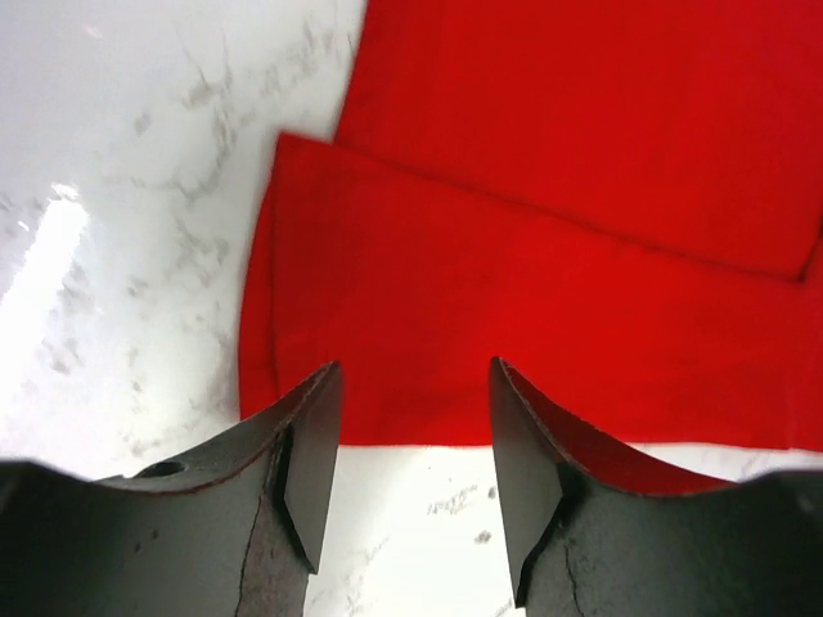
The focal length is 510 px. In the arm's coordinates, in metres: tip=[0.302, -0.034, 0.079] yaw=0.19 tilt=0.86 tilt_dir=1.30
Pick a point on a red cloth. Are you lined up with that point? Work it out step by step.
Red cloth: pixel (406, 277)
Where the gripper would land if it went straight down: (343, 338)
Offset right in the picture ≈ 0.029 m
Offset up in the picture ≈ 0.024 m
Picture right, in the arm's axes = (cos(yaw), sin(yaw)) = (cos(0.19), sin(0.19)) = (0.982, 0.189)
Picture up, in the arm's axes = (-sin(yaw), cos(yaw)) = (-0.189, 0.982)
Move = offset right × picture right + offset up × picture up = 0.029 × (0.982, 0.189) + 0.024 × (-0.189, 0.982) = (0.024, 0.029) m
Target = tip + move = (0.302, -0.034) + (0.024, 0.029) = (0.326, -0.005) m
Distance to move = √(0.024² + 0.029²) = 0.038 m
Lined up (within 0.02 m)? 0.038 ≥ 0.02, so no
